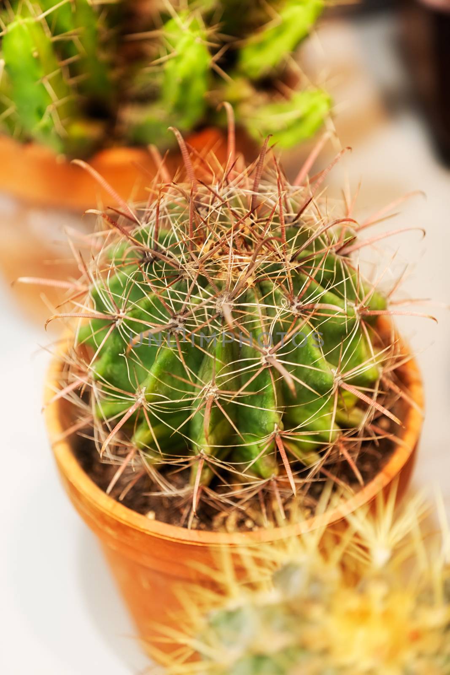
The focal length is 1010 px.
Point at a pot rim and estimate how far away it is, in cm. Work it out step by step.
Location: (225, 537)
Endpoints: (65, 478), (405, 464)
Span in the image = sqrt((405 - 65)^2 + (478 - 464)^2) = 340 px
Physical span: about 8.4 cm
Depth = focal length * physical span / span in the image = 1010 * 8.4 / 340 = 25.0 cm
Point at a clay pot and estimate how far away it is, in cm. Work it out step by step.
Location: (186, 550)
Endpoints: (100, 539), (413, 461)
Span in the image = sqrt((413 - 100)^2 + (539 - 461)^2) = 323 px
Physical span: about 8.1 cm
Depth = focal length * physical span / span in the image = 1010 * 8.1 / 323 = 25.3 cm
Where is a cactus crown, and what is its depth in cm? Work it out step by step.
Location: (230, 336)
Endpoints: (179, 136), (301, 487)
Span in the image = sqrt((301 - 179)^2 + (487 - 136)^2) = 372 px
Physical span: about 8.9 cm
Depth = focal length * physical span / span in the image = 1010 * 8.9 / 372 = 24.2 cm
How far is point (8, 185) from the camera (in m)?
0.344
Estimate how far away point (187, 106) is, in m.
0.332
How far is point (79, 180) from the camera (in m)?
0.336
